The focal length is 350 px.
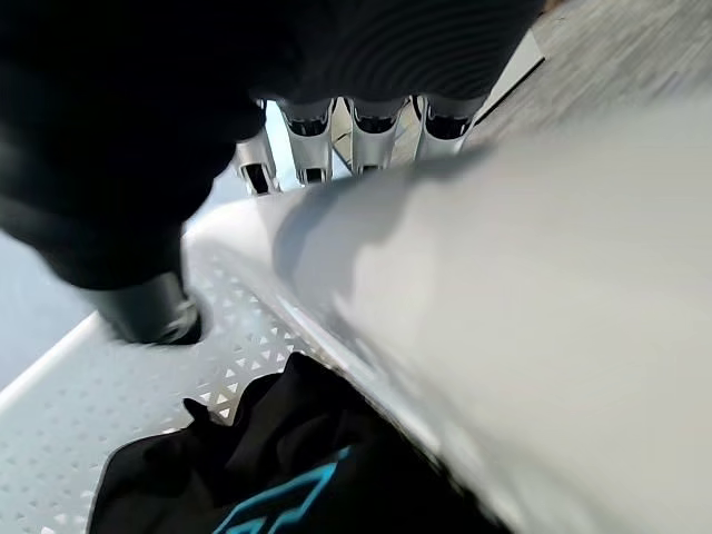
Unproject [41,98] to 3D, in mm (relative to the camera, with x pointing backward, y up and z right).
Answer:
(-41, 22, -34)

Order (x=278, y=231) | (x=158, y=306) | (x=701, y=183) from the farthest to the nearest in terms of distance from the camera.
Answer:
(x=278, y=231) → (x=158, y=306) → (x=701, y=183)

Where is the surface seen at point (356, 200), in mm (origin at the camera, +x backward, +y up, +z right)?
(-81, 19, 4)

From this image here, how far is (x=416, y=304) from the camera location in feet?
0.203

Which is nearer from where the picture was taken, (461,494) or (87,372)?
(461,494)

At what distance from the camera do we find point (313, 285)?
0.082m

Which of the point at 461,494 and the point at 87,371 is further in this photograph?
the point at 87,371

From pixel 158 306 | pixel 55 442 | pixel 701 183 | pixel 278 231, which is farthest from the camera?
pixel 55 442

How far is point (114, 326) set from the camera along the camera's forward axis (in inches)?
3.12

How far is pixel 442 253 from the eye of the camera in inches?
2.42

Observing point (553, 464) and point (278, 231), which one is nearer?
point (553, 464)

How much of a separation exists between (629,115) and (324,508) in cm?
10.0

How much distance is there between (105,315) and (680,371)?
0.319 ft

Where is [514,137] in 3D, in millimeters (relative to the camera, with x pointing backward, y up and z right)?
(-65, 27, 32)

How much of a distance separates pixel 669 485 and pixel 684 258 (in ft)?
0.091

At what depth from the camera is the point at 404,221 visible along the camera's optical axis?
0.227 feet

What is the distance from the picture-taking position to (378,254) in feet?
0.231

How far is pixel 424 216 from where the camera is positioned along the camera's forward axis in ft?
0.220

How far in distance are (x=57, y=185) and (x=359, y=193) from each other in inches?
2.18

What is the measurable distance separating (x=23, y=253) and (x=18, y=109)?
0.484 meters

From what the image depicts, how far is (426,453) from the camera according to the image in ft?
0.272

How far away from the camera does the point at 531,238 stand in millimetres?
52
